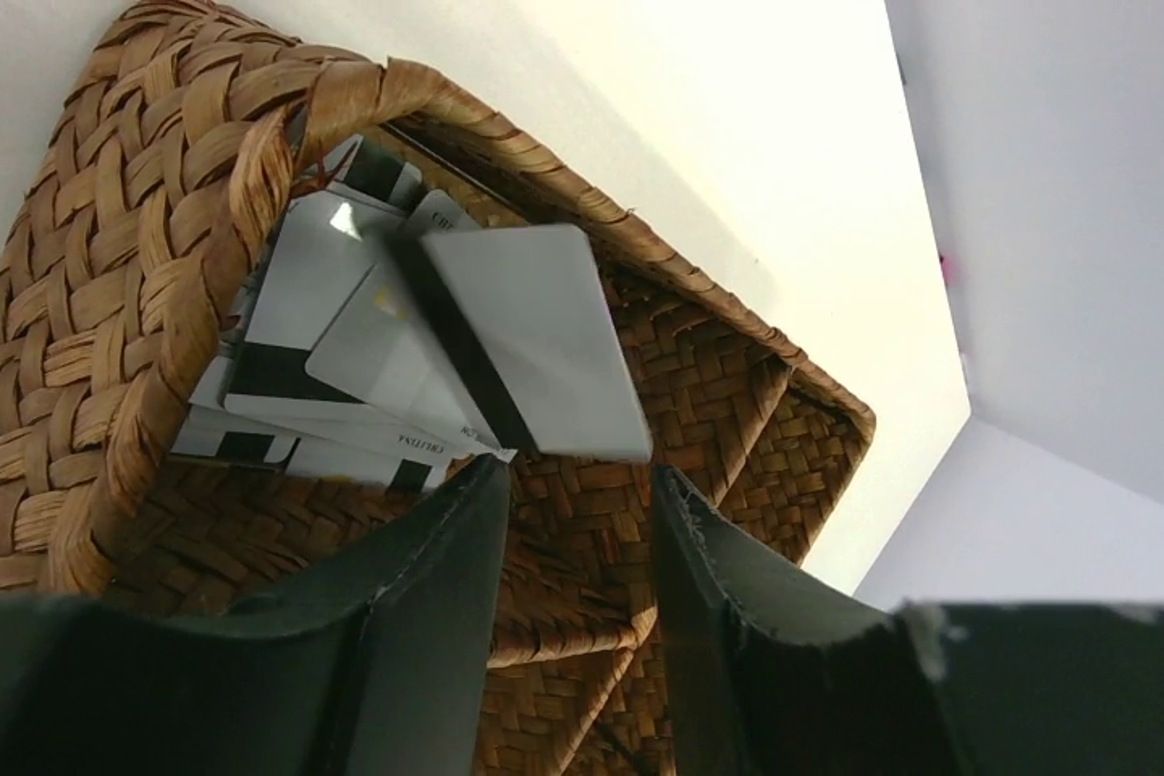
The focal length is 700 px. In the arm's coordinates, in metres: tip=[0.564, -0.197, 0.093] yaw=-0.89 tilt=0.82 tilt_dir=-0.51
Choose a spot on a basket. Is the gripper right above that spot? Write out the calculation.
Basket: at (110, 275)
Going straight down, the gripper lands at: (420, 364)
Error right in the image ≈ -0.061 m
Error up in the image ≈ 0.058 m
Image right, in the arm's axes = (cos(yaw), sin(yaw)) = (cos(-0.89), sin(-0.89)) = (0.629, -0.777)
Image up, in the arm's axes = (-sin(yaw), cos(yaw)) = (0.777, 0.629)
Move = error right × image right + error up × image up = -0.061 × (0.629, -0.777) + 0.058 × (0.777, 0.629) = (0.007, 0.084) m
Target = tip + move = (0.564, -0.197) + (0.007, 0.084) = (0.571, -0.113) m
Length of the move = √(0.007² + 0.084²) = 0.084 m
Lined up (within 0.02 m)? 0.084 ≥ 0.02, so no
